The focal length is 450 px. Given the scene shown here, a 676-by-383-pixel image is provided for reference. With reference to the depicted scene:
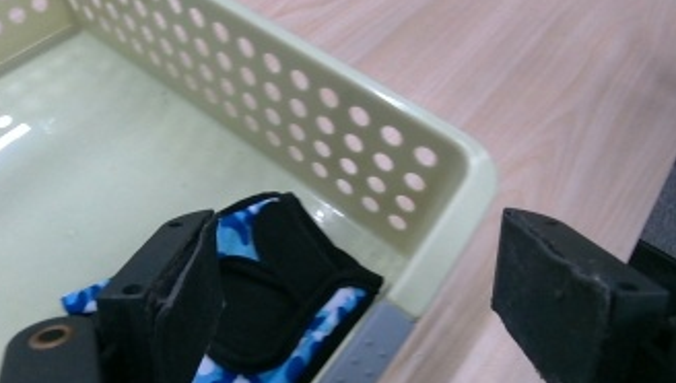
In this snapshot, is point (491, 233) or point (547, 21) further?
point (547, 21)

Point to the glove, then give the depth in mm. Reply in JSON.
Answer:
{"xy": [299, 268], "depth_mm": 180}

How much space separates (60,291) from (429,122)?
0.176m

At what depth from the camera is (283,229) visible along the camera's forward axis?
18.8cm

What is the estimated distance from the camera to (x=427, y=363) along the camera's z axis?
195 millimetres

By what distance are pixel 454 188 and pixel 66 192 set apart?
19.2cm

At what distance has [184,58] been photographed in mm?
232

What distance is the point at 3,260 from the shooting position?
7.96 inches

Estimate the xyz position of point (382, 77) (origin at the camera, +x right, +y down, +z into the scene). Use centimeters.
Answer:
(2.8, -7.3, 29.1)

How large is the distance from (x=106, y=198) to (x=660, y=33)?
0.389 m

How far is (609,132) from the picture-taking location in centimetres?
27.8

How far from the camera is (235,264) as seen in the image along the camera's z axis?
186 millimetres

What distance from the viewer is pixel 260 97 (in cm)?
21.0

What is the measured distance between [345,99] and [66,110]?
178 millimetres

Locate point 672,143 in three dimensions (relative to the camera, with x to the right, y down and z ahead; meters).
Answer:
(0.203, -0.029, 0.277)

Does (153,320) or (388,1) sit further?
(388,1)

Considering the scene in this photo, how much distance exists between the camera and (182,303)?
76mm

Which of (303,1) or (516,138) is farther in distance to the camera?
(303,1)
